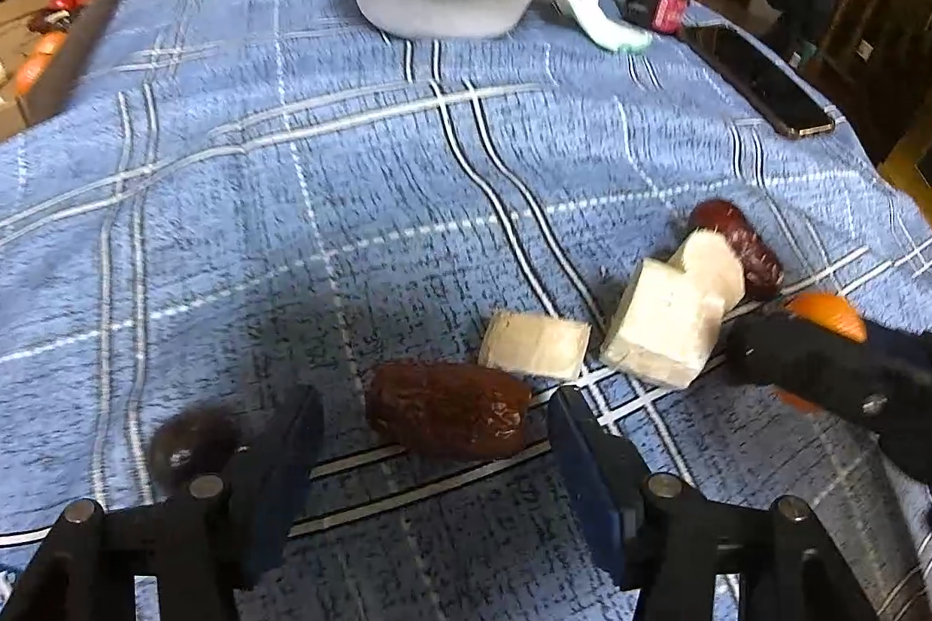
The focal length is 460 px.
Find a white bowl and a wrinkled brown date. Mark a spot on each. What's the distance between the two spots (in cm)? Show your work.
White bowl: at (410, 6), depth ≈ 23.6 cm
Wrinkled brown date: at (444, 410), depth ≈ 11.2 cm
Offset in the image plane ≈ 19.0 cm
Depth offset = 23.6 − 11.2 = 12.4 cm
Total distance = √(offset in the image plane² + depth offset²) = √(19.0² + 12.4²) = 22.7 cm
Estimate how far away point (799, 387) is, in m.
0.083
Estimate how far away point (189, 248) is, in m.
0.156
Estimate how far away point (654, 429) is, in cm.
13.2
